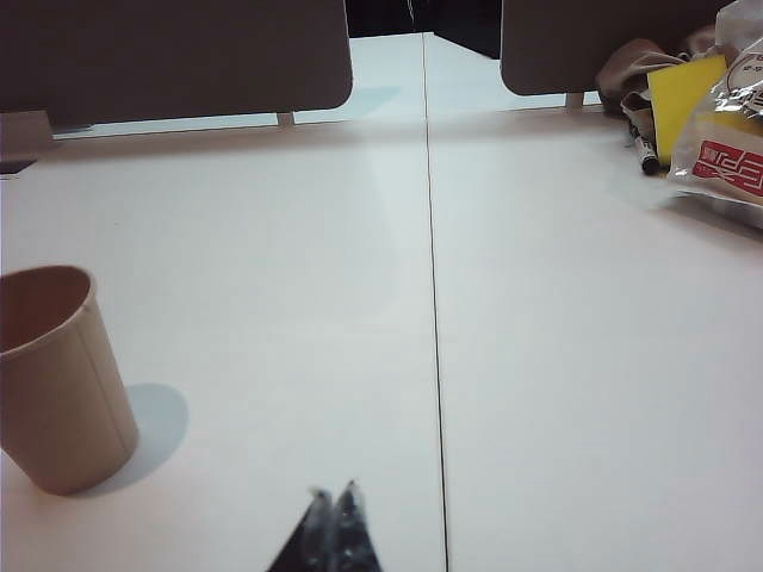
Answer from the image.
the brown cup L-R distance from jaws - 13 cm to the left
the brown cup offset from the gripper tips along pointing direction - 11 cm
